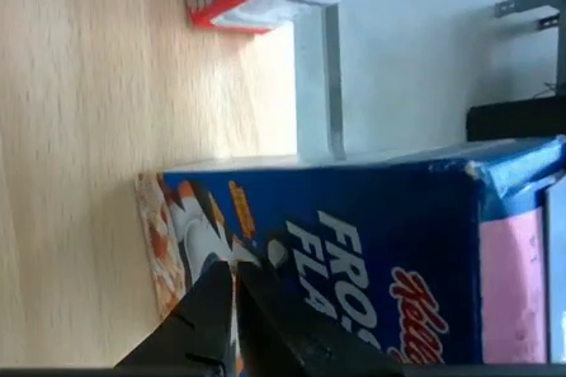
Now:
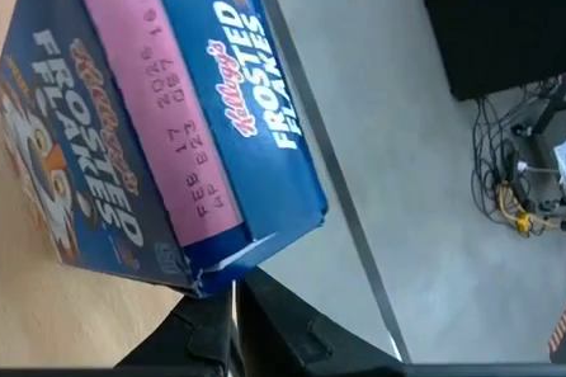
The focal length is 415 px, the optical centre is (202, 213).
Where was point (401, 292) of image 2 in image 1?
out of view
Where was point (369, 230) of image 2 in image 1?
hidden
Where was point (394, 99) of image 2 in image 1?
hidden
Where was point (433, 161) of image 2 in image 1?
hidden
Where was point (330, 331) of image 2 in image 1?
on the gripper
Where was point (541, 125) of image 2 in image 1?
hidden
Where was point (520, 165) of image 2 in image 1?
hidden
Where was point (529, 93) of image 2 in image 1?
hidden
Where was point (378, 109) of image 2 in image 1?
hidden
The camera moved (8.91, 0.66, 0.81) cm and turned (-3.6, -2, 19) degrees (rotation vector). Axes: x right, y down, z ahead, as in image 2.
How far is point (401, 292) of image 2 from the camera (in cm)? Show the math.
Match in image 1: out of view, so can't triangulate
Estimated depth ~ 176.4 cm
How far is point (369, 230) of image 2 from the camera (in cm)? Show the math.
Match in image 1: hidden, so can't triangulate
Estimated depth ~ 168.2 cm
